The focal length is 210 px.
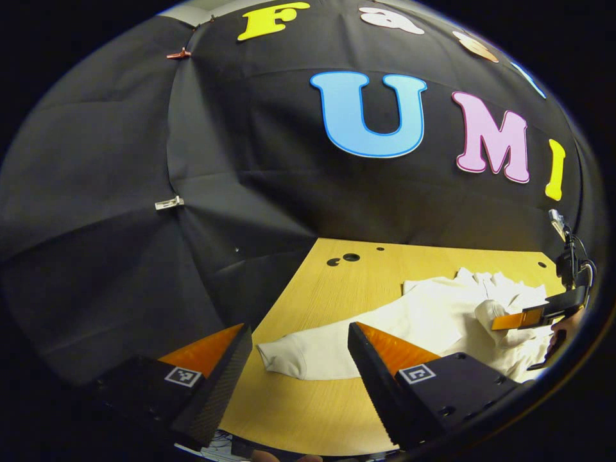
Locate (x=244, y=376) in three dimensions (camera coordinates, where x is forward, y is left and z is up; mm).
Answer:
(223, 92, -249)

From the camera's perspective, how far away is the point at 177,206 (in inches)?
19.84

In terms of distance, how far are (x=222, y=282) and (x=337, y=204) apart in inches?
18.47

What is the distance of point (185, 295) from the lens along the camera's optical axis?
0.51 metres

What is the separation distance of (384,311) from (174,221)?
0.59 m

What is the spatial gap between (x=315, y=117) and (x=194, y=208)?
1.513 ft

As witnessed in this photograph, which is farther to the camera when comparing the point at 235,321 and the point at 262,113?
the point at 235,321

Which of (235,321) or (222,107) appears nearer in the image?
(222,107)

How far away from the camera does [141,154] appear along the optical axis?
377 mm

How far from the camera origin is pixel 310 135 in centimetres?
52.2

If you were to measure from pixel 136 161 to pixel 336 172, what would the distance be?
56.3 cm

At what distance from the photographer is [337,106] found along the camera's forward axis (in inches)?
17.92

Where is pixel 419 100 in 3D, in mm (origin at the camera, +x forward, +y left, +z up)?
(383, -308, 398)

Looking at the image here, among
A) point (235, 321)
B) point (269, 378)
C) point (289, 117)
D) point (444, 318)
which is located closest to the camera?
point (269, 378)

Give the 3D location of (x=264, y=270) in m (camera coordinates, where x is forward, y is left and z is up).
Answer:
(0.688, 0.152, -0.155)

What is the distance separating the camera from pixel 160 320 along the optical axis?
41.4cm

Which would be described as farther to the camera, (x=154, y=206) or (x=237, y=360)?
(x=154, y=206)

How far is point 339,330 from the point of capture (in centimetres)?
32.4

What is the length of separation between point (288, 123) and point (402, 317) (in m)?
0.61

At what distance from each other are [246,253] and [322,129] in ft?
1.65

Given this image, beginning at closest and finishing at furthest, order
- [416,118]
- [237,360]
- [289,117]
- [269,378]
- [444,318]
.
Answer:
1. [237,360]
2. [269,378]
3. [444,318]
4. [416,118]
5. [289,117]

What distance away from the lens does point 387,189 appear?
55.5 cm

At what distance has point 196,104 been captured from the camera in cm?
48.0
